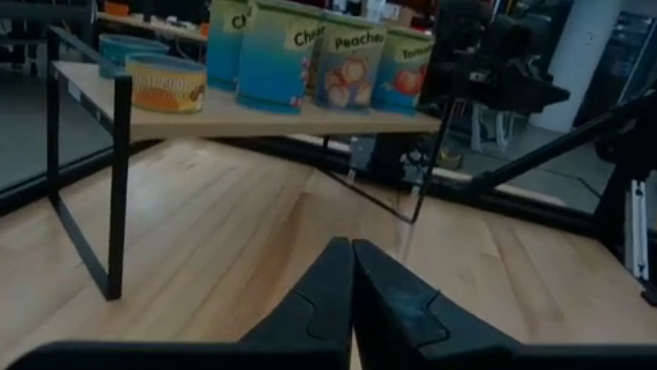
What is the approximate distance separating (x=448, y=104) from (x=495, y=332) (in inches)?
20.83

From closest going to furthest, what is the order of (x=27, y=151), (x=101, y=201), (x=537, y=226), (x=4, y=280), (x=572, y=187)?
(x=4, y=280) → (x=101, y=201) → (x=537, y=226) → (x=27, y=151) → (x=572, y=187)

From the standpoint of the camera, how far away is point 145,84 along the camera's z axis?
1.070ft

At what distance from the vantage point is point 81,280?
1.166ft

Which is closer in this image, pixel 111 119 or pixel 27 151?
pixel 111 119

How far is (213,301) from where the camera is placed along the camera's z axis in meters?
0.367

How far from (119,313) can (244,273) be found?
0.388 ft

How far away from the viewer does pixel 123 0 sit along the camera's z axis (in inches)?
138.68

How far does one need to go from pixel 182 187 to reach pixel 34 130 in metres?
2.757

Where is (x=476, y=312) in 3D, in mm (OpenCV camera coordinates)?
(149, 128, 440)

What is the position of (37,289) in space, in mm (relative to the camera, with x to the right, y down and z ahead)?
(-228, 82, 332)

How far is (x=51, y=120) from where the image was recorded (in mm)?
423

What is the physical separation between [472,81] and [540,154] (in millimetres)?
205

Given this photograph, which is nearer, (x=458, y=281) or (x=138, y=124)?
(x=138, y=124)

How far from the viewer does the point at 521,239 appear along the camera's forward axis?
2.116 feet

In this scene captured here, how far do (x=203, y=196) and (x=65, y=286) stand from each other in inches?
8.74

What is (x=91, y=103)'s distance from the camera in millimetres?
325

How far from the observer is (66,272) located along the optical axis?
14.18 inches

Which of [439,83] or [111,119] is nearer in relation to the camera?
[111,119]

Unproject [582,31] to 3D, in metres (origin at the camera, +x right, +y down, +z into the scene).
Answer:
(2.473, -1.494, 4.294)

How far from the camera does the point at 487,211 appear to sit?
0.727 metres

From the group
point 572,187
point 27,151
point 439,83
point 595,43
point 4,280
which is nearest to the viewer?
point 4,280

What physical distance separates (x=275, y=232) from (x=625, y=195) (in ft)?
1.805
